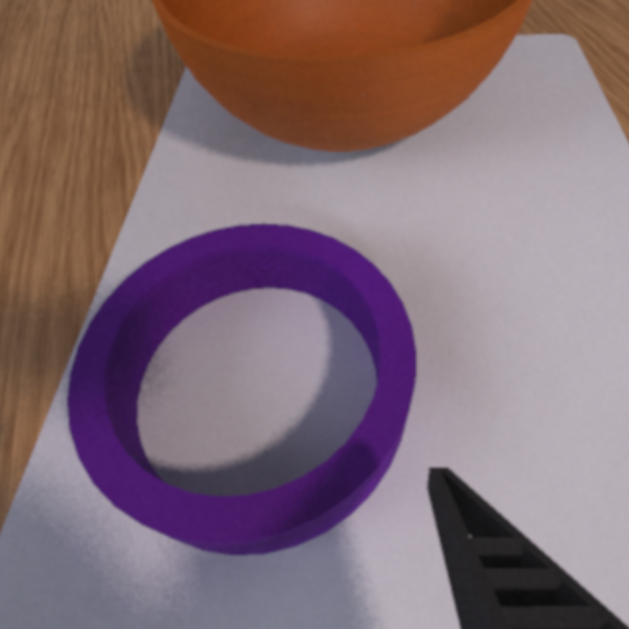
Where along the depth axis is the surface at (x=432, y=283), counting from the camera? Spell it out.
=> One hundred sixty-seven millimetres
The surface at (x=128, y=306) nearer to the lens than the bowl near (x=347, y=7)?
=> Yep
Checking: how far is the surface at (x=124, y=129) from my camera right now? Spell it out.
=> Two hundred thirty millimetres
